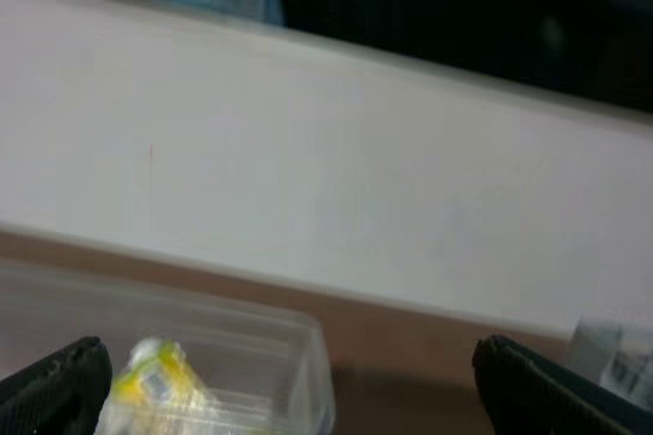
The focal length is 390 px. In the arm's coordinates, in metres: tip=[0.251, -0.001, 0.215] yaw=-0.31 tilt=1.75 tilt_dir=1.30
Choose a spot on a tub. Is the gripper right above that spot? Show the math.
Tub: pixel (300, 344)
Spot straight below the gripper: below the image
Offset right in the image ≈ 0.045 m
Offset up in the image ≈ 0.232 m
Image right, in the arm's axes = (cos(yaw), sin(yaw)) = (cos(-0.31), sin(-0.31)) = (0.952, -0.305)
Image up, in the arm's axes = (-sin(yaw), cos(yaw)) = (0.305, 0.952)
Move = offset right × image right + offset up × image up = 0.045 × (0.952, -0.305) + 0.232 × (0.305, 0.952) = (0.114, 0.207) m
Target = tip + move = (0.251, -0.001) + (0.114, 0.207) = (0.365, 0.206) m
Length of the move = √(0.114² + 0.207²) = 0.236 m
Lined up (within 0.02 m)? 0.236 ≥ 0.02, so no
